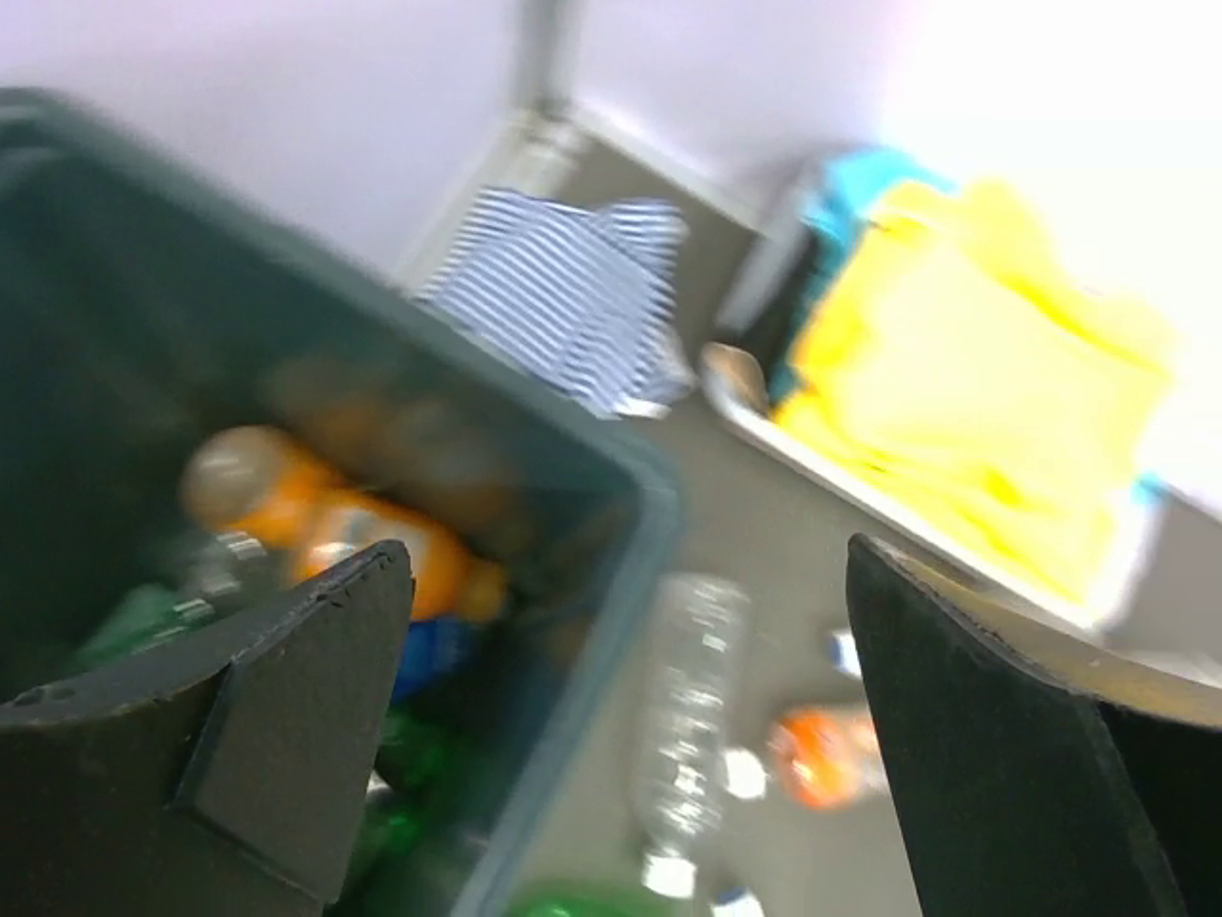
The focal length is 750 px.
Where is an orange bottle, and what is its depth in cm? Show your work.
Position in the image: (252, 482)
Endpoints: (196, 454), (488, 622)
Size in pixels = √((488 − 196)² + (622 − 454)²) = 337 px
Real size ≈ 20.1 cm
Distance from the camera = focal length × real size / size in pixels = 750 × 20.1 / 337 = 44.7 cm
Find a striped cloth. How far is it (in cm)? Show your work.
Position in the image: (558, 285)
Endpoints: (424, 294), (672, 310)
Size in pixels = √((672 − 424)² + (310 − 294)²) = 249 px
Real size ≈ 20.4 cm
Distance from the camera = focal length × real size / size in pixels = 750 × 20.4 / 249 = 61.4 cm
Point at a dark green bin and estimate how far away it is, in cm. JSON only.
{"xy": [167, 316], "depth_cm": 33.7}
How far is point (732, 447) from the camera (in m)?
0.630
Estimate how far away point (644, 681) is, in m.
0.566
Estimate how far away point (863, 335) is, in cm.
50.2
